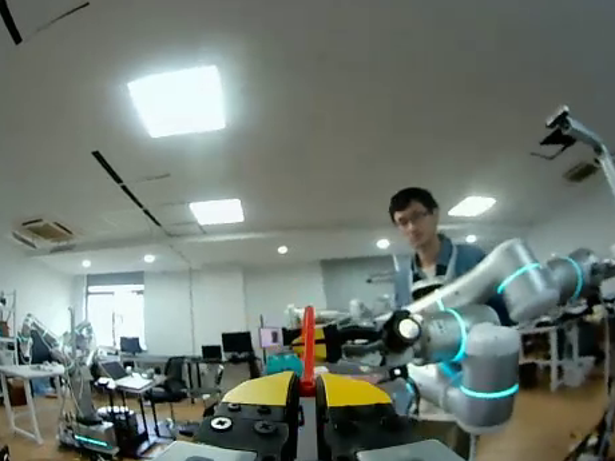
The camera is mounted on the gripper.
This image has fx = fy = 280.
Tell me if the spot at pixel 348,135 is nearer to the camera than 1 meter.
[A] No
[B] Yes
[A]
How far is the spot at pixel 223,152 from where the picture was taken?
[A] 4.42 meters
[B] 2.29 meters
[B]
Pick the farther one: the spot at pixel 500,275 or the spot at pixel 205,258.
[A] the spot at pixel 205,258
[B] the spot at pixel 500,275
[A]
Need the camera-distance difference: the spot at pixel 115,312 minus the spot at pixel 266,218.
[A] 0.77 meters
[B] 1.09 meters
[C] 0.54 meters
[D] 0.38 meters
[B]
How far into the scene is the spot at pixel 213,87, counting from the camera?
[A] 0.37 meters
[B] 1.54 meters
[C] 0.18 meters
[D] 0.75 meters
[B]
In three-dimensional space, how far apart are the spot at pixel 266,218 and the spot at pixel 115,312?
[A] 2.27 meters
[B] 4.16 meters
[B]
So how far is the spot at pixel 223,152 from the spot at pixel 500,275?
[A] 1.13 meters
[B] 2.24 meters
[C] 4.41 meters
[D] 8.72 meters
[B]
